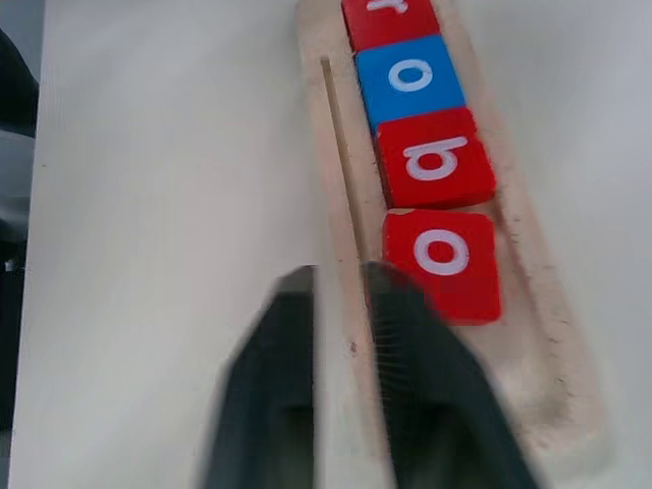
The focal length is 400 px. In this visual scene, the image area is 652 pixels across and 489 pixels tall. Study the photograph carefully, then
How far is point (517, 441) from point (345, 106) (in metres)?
0.124

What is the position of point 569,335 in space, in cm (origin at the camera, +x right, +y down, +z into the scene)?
(7.0, 2.6, 11.2)

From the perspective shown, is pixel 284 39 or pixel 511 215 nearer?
pixel 511 215

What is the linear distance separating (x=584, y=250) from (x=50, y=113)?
0.238 m

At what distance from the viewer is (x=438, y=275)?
0.362 feet

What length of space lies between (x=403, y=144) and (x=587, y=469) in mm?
103

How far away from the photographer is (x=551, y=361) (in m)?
0.111

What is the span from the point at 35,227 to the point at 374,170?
0.494 ft

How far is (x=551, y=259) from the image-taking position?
120 millimetres

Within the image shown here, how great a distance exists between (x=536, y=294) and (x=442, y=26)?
0.103m

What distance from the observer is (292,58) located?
170 mm

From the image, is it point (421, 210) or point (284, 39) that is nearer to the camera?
point (421, 210)

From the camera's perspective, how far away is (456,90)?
0.137m

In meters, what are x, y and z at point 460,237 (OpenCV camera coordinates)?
(0.040, -0.002, 0.114)

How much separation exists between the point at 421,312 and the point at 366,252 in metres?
0.055

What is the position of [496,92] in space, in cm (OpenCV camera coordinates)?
(6.4, -5.6, 14.5)

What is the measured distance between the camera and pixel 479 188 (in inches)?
4.81

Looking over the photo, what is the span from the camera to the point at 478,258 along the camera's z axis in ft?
0.366

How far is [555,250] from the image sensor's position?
0.121 meters

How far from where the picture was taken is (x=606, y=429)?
104 mm
